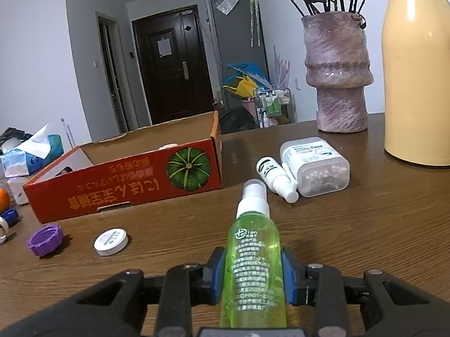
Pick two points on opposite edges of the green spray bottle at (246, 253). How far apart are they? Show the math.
Actual size: about 2.7 cm
Edge pixels: (226, 254), (281, 253)
Size in pixels = sqrt((281 - 226)^2 + (254 - 253)^2) = 55 px
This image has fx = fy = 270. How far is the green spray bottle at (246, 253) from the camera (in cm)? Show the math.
Distance = focal length * actual size / size in pixels = 270 * 2.7 / 55 = 13.3 cm
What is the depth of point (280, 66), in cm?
219.1
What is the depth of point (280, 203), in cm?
31.1
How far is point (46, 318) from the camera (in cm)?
5.0
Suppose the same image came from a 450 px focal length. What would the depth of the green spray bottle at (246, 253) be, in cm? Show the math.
Distance = focal length * actual size / size in pixels = 450 * 2.7 / 55 = 22.1 cm
